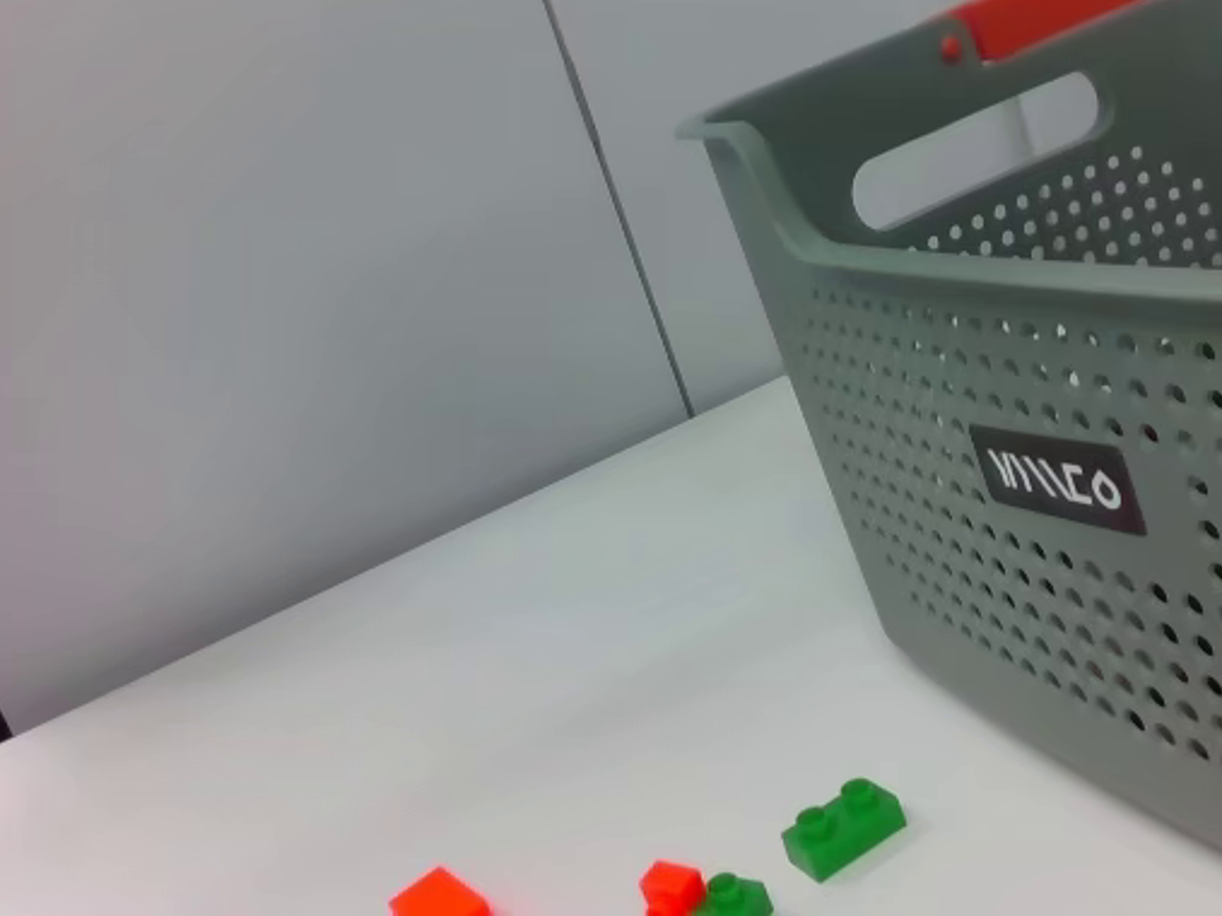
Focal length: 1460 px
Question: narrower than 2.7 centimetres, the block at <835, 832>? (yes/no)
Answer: Yes.

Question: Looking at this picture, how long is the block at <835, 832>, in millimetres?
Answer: 34

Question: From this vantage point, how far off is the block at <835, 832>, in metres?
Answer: 0.409

